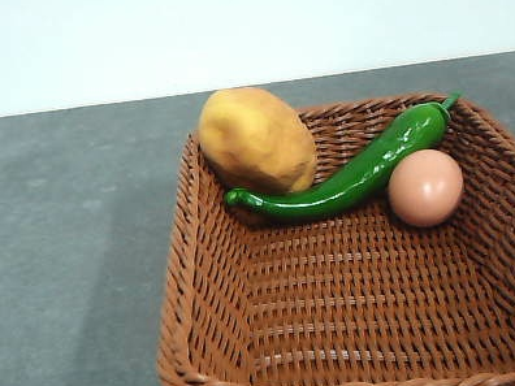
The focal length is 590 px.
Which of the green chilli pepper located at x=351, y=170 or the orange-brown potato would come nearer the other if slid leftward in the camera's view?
the green chilli pepper
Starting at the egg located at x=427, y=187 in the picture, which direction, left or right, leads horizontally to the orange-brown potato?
left
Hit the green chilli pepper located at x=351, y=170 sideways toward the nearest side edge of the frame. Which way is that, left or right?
right
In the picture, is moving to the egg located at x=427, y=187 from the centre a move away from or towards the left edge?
away from
